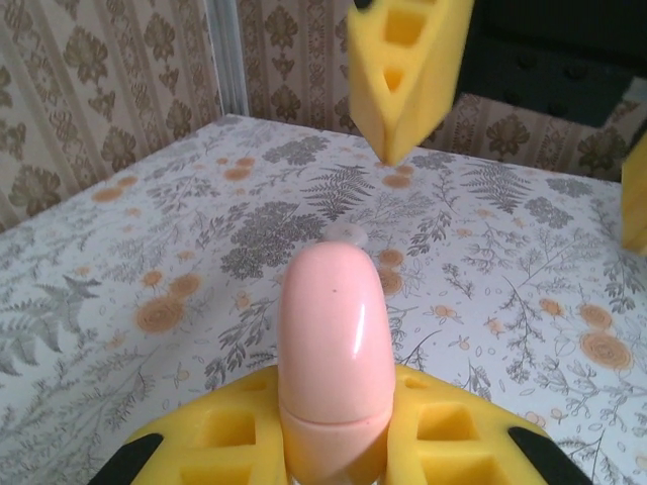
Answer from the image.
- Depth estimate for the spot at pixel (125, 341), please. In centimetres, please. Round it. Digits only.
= 35
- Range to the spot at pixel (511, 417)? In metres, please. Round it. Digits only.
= 0.07
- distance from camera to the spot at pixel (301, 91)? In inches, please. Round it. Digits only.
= 30
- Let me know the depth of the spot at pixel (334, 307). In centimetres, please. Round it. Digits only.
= 7
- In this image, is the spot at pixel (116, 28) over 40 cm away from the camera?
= Yes
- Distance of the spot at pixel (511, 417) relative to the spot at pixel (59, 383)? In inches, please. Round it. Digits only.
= 14
